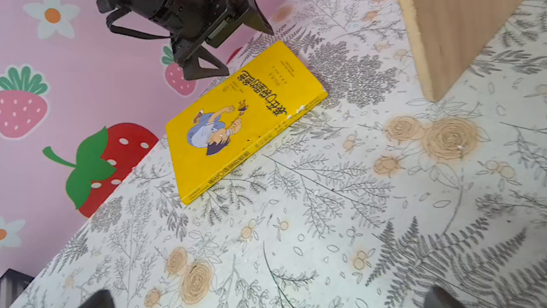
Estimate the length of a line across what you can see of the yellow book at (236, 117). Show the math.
Real size ≈ 20.5 cm
Edges: (173, 167), (304, 65)
Size in the image = sqrt((304 - 173)^2 + (167 - 65)^2) = 166 px
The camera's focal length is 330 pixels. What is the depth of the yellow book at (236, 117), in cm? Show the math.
Depth = focal length * real size / size in the image = 330 * 20.5 / 166 = 40.8 cm
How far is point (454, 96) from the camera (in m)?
0.296
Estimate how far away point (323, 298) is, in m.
0.249
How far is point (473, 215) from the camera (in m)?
0.231
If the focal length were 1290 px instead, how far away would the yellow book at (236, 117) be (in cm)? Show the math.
Depth = focal length * real size / size in the image = 1290 * 20.5 / 166 = 159.3 cm
